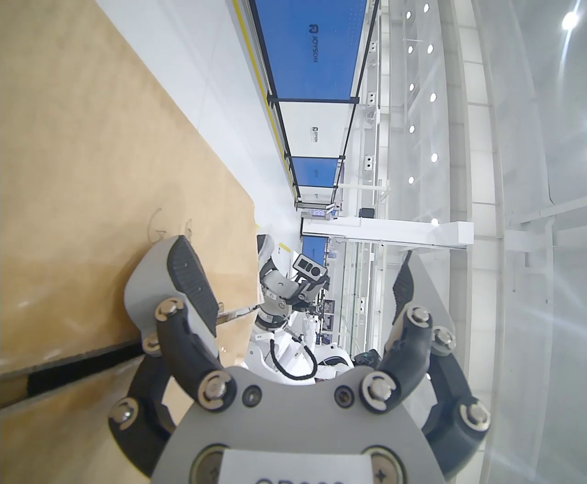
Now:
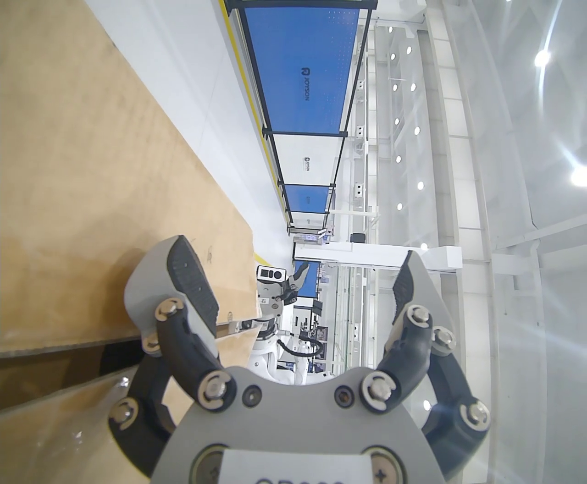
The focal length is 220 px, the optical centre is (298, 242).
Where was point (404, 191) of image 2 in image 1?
[416, 164]
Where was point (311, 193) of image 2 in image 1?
[319, 166]
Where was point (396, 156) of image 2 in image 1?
[410, 126]
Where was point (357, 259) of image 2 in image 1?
[366, 235]
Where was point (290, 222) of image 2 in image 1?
[298, 197]
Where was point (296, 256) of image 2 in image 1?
[304, 232]
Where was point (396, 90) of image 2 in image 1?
[412, 53]
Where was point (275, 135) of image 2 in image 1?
[281, 103]
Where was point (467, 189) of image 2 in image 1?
[483, 161]
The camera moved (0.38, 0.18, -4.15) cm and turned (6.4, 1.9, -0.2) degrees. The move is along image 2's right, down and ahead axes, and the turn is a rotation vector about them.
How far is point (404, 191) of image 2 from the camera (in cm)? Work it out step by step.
In image 1: (416, 164)
Lens distortion: small
Corrected for the turn = (416, 164) rotated by (-6.4, -1.9, 0.2) degrees = (403, 192)
Shift in x = 403 - 404 = -1 px, too small to triangulate
Estimated depth: about 681.4 cm
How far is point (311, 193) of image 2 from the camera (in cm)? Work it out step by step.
In image 1: (319, 166)
Lens distortion: small
Corrected for the turn = (319, 166) rotated by (-6.4, -1.9, 0.2) degrees = (311, 193)
Shift in x = 311 - 311 = 0 px, too small to triangulate
Estimated depth: about 465.8 cm
